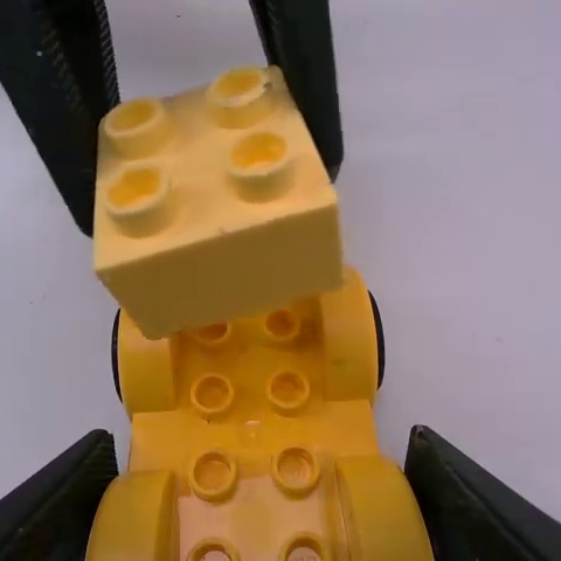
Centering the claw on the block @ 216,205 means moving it 0.6 centimeters to the left and 5.5 centimeters up.
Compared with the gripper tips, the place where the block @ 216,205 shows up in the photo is higher.
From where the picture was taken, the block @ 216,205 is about 6.2 centimeters away.
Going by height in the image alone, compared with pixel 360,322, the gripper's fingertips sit lower.
